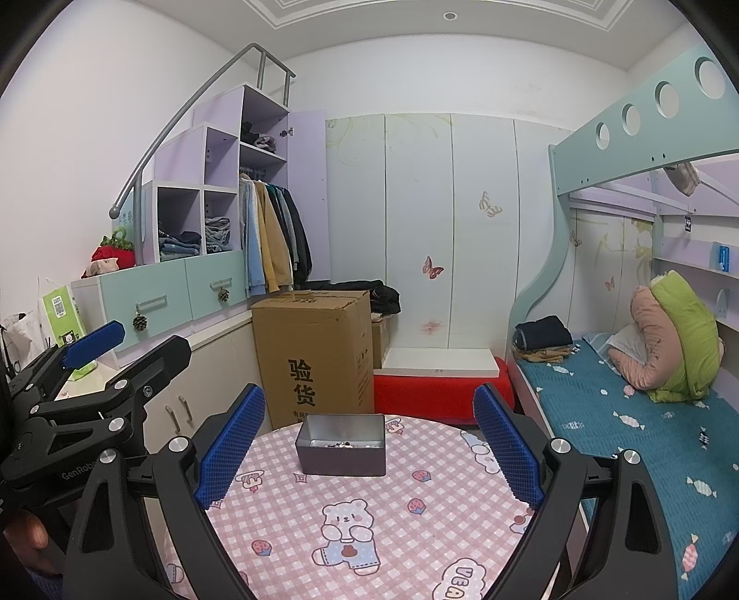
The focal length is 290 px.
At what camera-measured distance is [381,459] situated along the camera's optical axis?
1.337ft

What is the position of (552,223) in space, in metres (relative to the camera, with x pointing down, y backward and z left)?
(-0.520, -1.414, -1.095)

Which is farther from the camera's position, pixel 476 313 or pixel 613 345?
pixel 476 313

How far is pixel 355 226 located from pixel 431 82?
1.10 meters

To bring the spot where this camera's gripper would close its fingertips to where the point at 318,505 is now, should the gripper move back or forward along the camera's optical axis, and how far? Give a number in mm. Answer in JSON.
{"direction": "forward", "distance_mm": 225}

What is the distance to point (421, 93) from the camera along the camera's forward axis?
4.577 ft

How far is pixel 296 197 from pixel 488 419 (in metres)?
1.76

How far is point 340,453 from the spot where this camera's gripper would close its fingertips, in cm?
33.9

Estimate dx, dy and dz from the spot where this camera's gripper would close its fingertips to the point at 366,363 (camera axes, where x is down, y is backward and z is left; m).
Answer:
(0.204, -1.140, 0.023)

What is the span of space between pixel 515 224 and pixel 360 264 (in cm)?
97.3

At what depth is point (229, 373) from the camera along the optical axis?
1.03 meters

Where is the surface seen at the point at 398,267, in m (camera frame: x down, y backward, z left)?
(-0.248, -1.695, -0.164)

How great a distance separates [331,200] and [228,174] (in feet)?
2.25

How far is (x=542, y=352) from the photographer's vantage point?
1.33 metres

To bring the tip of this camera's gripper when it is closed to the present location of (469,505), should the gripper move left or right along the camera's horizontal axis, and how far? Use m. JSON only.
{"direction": "right", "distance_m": 0.146}

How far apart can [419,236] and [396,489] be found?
57.01 inches

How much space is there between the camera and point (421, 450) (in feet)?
1.55

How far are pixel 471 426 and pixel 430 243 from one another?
110.1 cm

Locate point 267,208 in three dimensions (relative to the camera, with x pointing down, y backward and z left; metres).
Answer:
(-0.500, -1.288, 0.514)

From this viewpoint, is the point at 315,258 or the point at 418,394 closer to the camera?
the point at 418,394

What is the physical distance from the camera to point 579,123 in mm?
1197

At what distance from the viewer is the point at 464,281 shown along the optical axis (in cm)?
162.9

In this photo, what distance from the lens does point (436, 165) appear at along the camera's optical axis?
149.5 centimetres

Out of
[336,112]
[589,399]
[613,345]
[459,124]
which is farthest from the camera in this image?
[336,112]

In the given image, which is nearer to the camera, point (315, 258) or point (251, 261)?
point (251, 261)

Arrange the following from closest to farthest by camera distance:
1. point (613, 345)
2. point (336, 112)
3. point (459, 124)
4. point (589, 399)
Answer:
1. point (589, 399)
2. point (613, 345)
3. point (459, 124)
4. point (336, 112)

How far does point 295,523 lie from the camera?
316 millimetres
